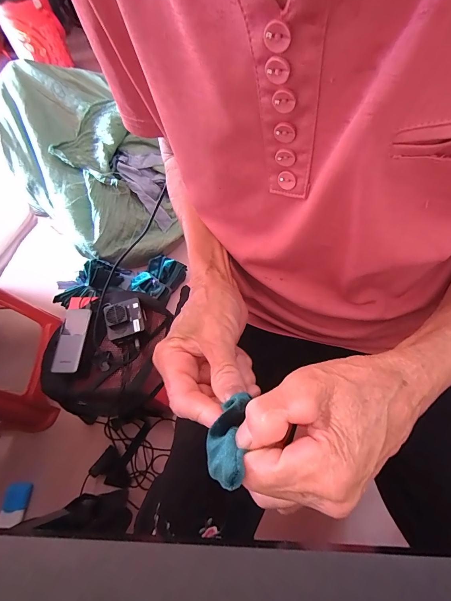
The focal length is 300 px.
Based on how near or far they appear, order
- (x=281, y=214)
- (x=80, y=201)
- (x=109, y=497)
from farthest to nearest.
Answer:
(x=80, y=201) → (x=109, y=497) → (x=281, y=214)

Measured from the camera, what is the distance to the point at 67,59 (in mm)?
1645

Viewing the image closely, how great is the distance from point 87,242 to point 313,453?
3.230 feet

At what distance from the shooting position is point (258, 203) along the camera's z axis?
0.230 m

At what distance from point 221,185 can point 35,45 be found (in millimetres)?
1898

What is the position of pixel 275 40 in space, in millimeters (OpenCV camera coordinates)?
(23, -120, 137)

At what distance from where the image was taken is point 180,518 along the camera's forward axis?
1.038 feet

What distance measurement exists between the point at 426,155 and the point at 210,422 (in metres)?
0.198

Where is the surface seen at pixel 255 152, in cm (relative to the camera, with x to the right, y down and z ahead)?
(1.9, -9.6, 19.5)

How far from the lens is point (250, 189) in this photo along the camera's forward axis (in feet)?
0.732

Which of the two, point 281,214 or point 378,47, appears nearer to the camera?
point 378,47

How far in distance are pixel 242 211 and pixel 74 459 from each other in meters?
0.918

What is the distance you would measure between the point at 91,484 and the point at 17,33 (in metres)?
2.034

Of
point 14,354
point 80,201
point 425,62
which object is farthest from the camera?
point 14,354

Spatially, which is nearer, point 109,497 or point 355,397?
point 355,397

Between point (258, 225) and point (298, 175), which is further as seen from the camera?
point (258, 225)

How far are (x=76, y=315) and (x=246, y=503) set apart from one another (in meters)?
0.475

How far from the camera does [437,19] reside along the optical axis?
11.5cm

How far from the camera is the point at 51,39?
1.503m

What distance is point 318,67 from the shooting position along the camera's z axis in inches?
5.65

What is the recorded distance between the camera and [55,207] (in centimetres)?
100.7

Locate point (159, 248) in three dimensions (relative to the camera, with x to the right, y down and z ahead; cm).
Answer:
(-23.0, -18.4, 106.7)

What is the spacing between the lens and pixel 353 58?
0.138 metres
